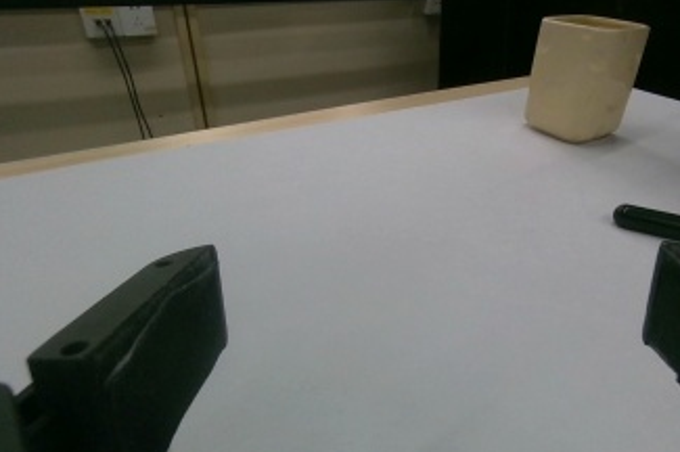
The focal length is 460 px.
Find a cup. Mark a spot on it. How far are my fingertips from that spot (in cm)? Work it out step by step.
Where the fingertips would meet: pixel (428, 262), depth: about 11.4 cm
Cup: pixel (591, 47), depth: about 40.4 cm
Ahead = object depth - fingertip depth = 40.4 - 11.4 = 29.0 cm
Right of the fingertips: about 17.1 cm
Down from the fingertips: about -17.4 cm
Total distance = sqrt(ahead^2 + right^2 + down^2) = sqrt(29.0^2 + 17.1^2 + (-17.4)^2) = 37.9 cm
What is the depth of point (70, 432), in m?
0.059
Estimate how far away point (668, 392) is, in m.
0.204
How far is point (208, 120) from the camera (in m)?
1.486
